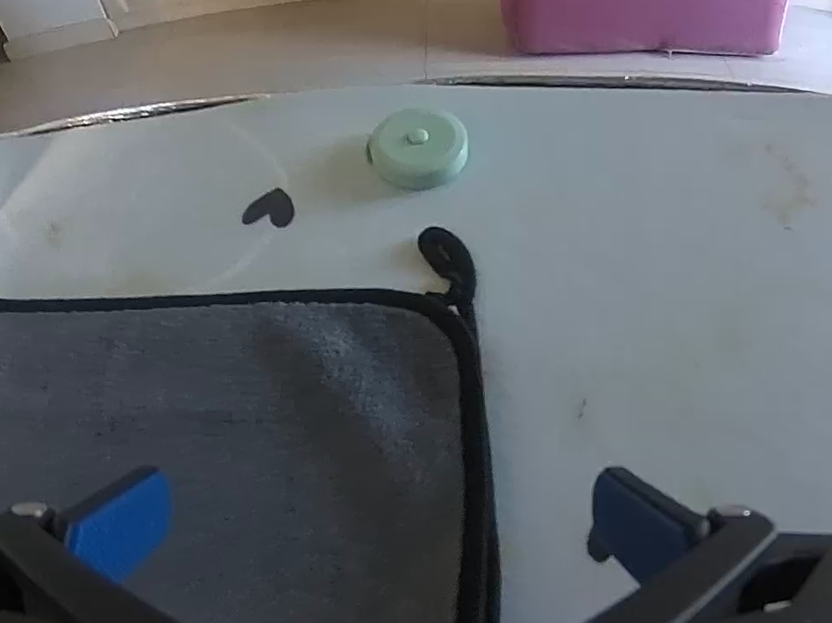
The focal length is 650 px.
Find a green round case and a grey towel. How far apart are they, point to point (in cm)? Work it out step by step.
Green round case: at (419, 150), depth ≈ 32.6 cm
Grey towel: at (198, 406), depth ≈ 26.8 cm
Offset across the image ≈ 15.6 cm
Depth offset = 32.6 - 26.8 = 5.8 cm
Distance = sqrt(offset across the image^2 + depth offset^2) = sqrt(15.6^2 + 5.8^2) = 16.6 cm
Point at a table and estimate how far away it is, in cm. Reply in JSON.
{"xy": [724, 264], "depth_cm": 28.0}
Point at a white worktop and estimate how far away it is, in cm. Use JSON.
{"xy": [724, 316], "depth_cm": 26.6}
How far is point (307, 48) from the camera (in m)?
1.652
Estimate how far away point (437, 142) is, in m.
0.328
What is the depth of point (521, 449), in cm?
24.8
